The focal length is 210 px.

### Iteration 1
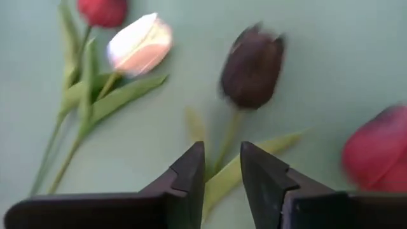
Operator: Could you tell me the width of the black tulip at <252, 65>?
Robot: about 31 millimetres

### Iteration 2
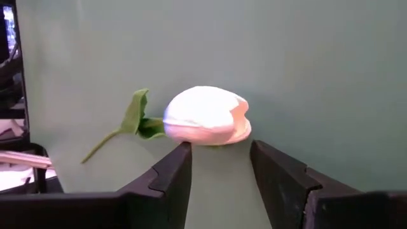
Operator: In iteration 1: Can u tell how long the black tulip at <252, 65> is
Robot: about 43 millimetres
